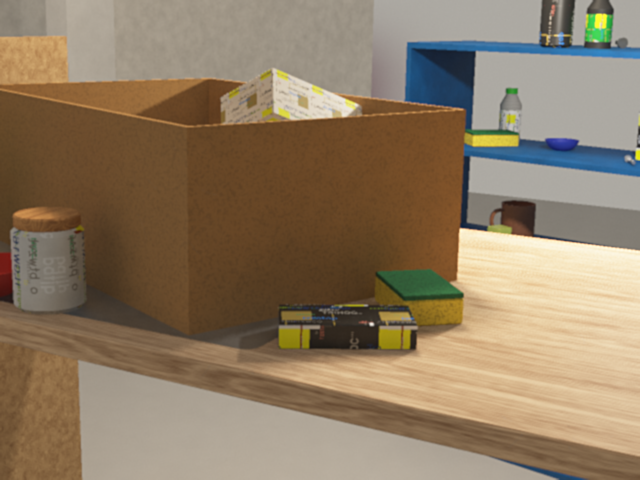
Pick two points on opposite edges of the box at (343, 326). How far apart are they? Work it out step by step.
Actual size: about 14.0 cm
Edges: (279, 326), (416, 327)
Apparent size = sqrt((416 - 279)^2 + (327 - 326)^2) = 137 px
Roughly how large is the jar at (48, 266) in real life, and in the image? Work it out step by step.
Actual size: about 12.2 cm
Edges: (45, 207), (51, 314)
Apparent size = sqrt((51 - 45)^2 + (314 - 207)^2) = 107 px
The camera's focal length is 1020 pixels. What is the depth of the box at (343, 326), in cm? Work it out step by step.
Depth = focal length * actual size / apparent size = 1020 * 14.0 / 137 = 104.2 cm
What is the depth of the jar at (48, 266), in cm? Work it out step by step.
Depth = focal length * actual size / apparent size = 1020 * 12.2 / 107 = 116.3 cm
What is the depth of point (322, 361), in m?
1.005
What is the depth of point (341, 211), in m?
1.173
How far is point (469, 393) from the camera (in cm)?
92.9
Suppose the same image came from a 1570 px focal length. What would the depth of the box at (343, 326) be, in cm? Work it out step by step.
Depth = focal length * actual size / apparent size = 1570 * 14.0 / 137 = 160.4 cm
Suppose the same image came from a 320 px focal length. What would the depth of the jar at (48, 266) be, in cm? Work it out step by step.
Depth = focal length * actual size / apparent size = 320 * 12.2 / 107 = 36.5 cm
